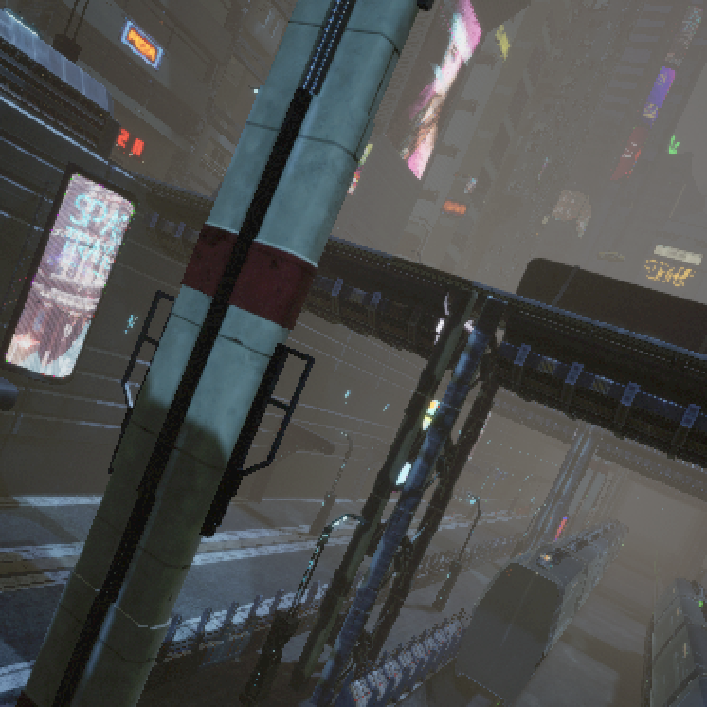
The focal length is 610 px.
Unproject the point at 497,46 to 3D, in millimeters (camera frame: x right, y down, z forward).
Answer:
(18152, -37582, 81510)

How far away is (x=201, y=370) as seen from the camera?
10159mm

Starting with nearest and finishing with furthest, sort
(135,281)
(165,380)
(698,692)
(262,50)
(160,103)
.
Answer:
(165,380) < (698,692) < (135,281) < (160,103) < (262,50)

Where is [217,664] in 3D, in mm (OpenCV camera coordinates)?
(-3748, 8575, 15715)

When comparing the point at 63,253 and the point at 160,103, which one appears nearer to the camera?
the point at 63,253

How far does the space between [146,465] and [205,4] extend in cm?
3081

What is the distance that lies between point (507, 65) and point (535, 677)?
77769 millimetres

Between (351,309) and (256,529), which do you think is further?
(256,529)

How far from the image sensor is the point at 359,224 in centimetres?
5360

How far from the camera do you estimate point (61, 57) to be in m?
19.7

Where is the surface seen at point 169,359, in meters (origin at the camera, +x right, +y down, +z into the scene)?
(-3.12, 0.17, 10.49)

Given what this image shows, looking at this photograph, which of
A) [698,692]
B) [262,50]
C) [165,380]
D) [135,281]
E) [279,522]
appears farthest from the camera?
[262,50]

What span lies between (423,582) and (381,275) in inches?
745

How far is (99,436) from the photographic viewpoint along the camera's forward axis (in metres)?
23.7

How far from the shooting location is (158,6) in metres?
31.7

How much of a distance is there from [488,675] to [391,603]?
6260mm

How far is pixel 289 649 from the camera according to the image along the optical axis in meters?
18.2

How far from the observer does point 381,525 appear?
682 inches

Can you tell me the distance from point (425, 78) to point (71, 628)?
86.4m

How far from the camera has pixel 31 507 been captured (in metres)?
21.1

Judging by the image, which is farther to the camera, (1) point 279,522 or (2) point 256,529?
(1) point 279,522

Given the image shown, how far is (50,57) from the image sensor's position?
19.3m

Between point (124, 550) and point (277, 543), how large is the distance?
730 inches
